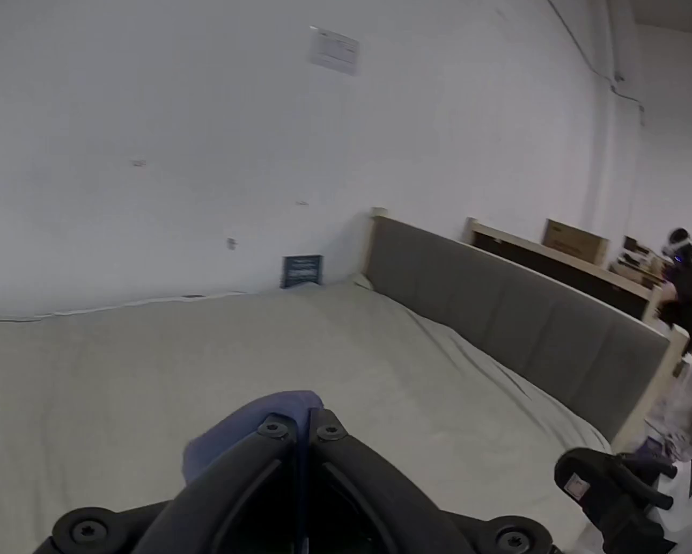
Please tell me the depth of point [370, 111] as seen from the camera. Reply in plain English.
1.172 meters, roughly.
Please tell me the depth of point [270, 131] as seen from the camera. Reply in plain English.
0.981 meters, roughly.
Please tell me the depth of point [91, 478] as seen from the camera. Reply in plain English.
0.294 meters, roughly.
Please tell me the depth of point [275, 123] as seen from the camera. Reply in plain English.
0.979 meters, roughly.
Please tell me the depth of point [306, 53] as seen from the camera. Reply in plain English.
0.932 meters, roughly.
